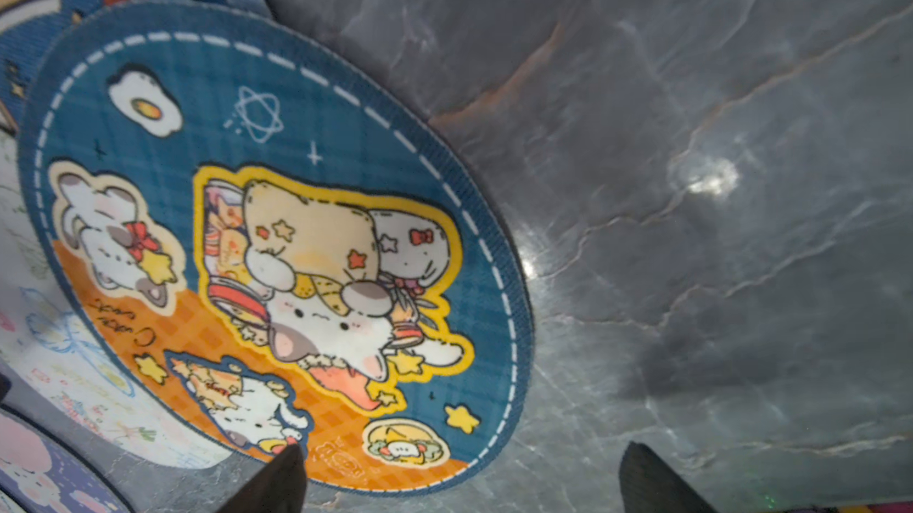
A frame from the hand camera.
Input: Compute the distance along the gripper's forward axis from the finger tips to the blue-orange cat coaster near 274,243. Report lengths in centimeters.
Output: 3.8 centimeters
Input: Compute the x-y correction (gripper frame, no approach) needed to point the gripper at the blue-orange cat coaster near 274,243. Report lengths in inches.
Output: left: 2.2 inches and up: 1.7 inches
